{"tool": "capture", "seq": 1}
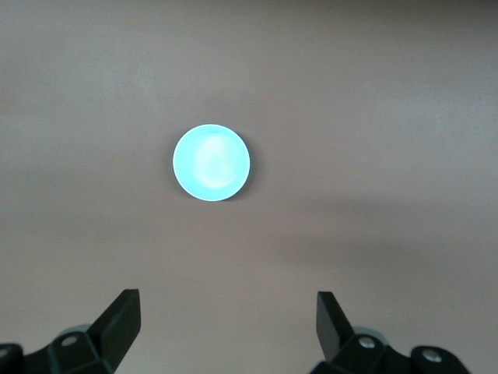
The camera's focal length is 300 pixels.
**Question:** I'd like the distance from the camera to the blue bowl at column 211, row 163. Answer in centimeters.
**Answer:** 50.5 cm.

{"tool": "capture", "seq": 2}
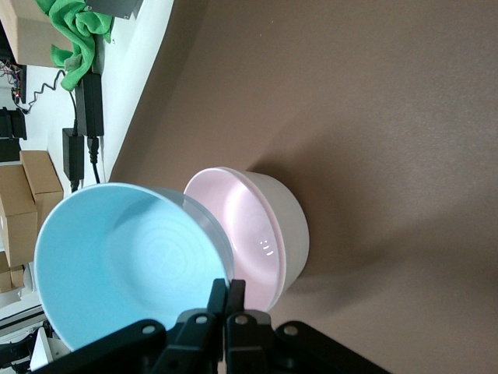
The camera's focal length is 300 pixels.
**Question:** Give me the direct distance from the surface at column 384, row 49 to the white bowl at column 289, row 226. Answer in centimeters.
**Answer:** 12.6 cm.

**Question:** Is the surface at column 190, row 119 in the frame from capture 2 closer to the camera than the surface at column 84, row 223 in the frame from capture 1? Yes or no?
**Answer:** Yes.

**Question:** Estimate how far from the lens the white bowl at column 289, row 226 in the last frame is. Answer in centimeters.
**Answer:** 21.0 cm.

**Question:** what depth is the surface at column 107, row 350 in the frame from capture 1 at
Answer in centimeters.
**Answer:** 11.6 cm.

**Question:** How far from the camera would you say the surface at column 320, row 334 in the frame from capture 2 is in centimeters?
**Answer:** 10.8 cm.

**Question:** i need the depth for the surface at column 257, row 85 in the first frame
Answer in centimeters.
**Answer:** 48.6 cm.

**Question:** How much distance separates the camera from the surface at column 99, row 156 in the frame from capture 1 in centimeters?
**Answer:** 51.2 cm.

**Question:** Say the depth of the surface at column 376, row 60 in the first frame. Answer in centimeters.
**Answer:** 47.6 cm.

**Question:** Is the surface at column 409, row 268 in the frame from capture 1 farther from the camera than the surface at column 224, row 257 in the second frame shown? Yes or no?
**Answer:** Yes.

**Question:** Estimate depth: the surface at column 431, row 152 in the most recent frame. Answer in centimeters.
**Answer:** 17.0 cm.

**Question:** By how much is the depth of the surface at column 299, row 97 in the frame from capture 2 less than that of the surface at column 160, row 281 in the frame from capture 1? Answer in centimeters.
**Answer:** 31.9 cm.

